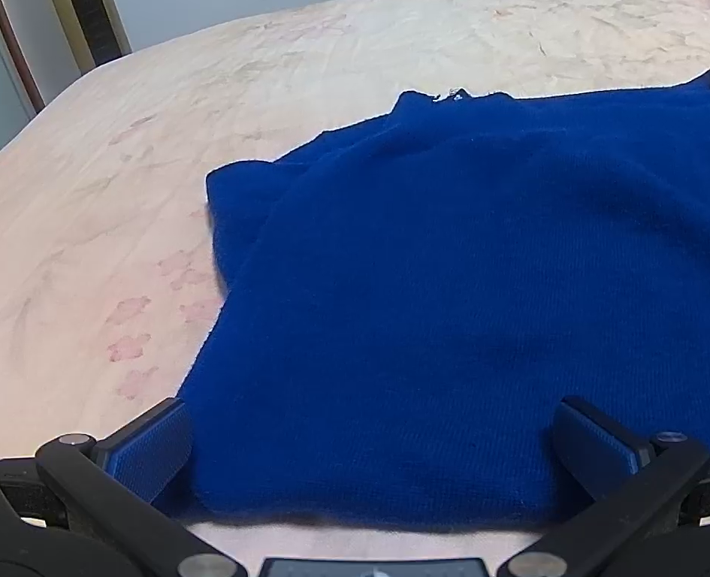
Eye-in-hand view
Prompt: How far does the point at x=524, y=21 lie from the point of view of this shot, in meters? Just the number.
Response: 0.468

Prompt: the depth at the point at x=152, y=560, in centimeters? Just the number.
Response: 6.4

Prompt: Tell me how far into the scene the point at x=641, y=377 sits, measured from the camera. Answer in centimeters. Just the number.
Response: 16.6

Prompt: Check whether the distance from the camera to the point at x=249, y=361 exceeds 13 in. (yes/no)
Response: No.

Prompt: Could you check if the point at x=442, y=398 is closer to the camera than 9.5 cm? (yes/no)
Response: No.

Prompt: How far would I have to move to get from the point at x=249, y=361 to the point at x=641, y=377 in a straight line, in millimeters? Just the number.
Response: 134

